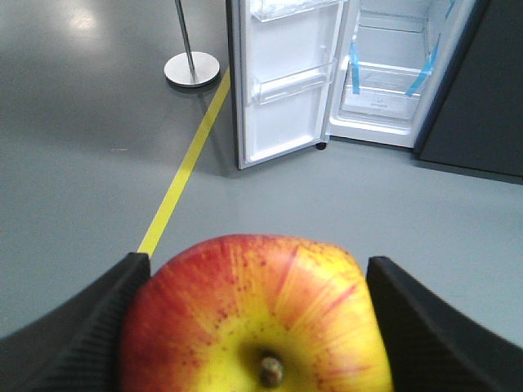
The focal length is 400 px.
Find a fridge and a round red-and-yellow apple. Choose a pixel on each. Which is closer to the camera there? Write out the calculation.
Fridge: pixel (324, 69), depth ≈ 134.0 cm
Round red-and-yellow apple: pixel (246, 314), depth ≈ 9.2 cm
Compare the depths: 9.2 < 134.0
Answer: round red-and-yellow apple
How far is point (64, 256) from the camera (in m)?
1.38
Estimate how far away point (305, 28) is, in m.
1.21
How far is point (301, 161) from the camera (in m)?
1.65
